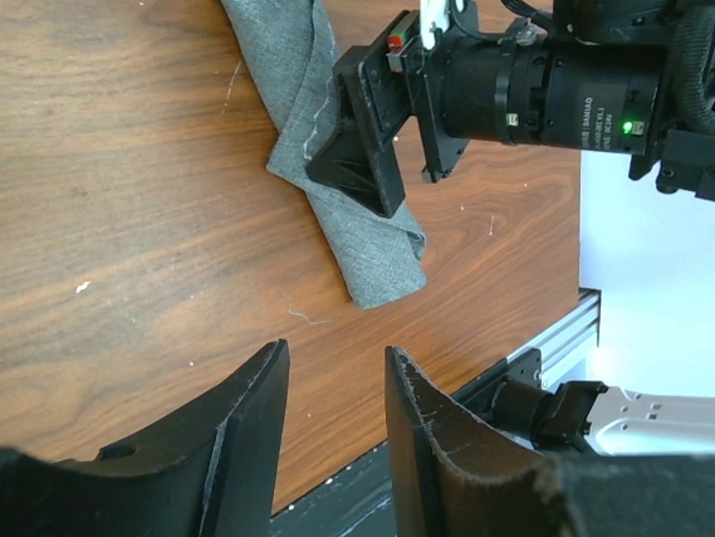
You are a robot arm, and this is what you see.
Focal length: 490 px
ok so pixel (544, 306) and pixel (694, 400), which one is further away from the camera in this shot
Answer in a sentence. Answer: Pixel (544, 306) is more distant.
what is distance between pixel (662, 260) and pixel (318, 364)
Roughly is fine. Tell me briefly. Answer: Roughly 55 cm in a straight line.
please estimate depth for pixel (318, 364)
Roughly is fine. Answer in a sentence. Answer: It's 41 cm away.
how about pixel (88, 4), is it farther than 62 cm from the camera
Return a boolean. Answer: False
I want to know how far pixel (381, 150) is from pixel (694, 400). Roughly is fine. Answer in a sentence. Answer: The distance is about 36 cm.
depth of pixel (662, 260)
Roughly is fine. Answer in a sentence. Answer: Pixel (662, 260) sits about 69 cm away.
